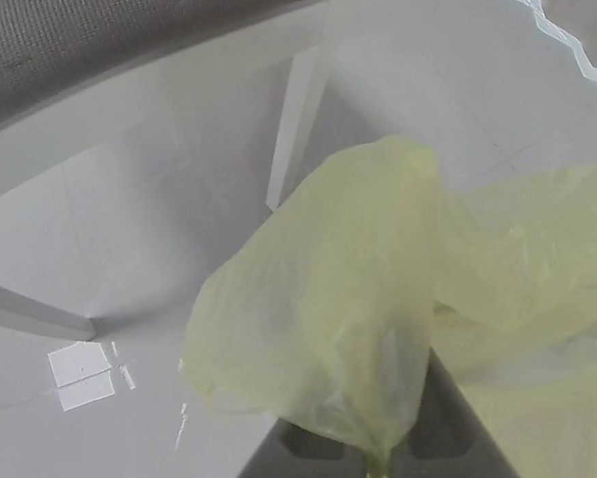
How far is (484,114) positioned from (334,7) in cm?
66.4

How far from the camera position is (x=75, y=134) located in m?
0.168

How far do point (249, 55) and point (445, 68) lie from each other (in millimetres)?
723

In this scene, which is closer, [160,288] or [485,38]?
[160,288]

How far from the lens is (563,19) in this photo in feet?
2.819

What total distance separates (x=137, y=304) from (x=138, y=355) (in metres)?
0.070

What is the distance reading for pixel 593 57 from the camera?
83.8cm

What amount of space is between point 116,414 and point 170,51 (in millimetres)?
481

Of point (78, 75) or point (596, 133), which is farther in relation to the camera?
point (596, 133)

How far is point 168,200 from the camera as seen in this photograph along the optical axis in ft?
1.810

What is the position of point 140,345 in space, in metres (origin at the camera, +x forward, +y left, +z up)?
(0.487, 0.215, -0.150)

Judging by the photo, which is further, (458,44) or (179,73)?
(458,44)

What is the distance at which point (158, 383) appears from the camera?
0.476 meters

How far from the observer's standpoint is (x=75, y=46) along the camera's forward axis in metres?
0.112

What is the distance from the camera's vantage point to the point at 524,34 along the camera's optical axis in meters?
0.864

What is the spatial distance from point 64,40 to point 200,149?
19.08 inches

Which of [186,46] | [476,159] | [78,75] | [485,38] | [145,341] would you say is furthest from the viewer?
[485,38]

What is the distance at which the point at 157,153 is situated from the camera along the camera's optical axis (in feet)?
1.870

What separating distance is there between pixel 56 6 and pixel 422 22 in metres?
0.927

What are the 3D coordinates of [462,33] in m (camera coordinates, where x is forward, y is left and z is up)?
(0.800, -0.451, 0.560)

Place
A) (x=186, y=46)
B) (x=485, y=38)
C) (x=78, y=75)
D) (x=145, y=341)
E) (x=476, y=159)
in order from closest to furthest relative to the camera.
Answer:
(x=78, y=75) < (x=186, y=46) < (x=145, y=341) < (x=476, y=159) < (x=485, y=38)

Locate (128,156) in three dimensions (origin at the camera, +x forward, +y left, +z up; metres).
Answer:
(0.562, 0.284, 0.123)

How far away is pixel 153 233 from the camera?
1.751 feet
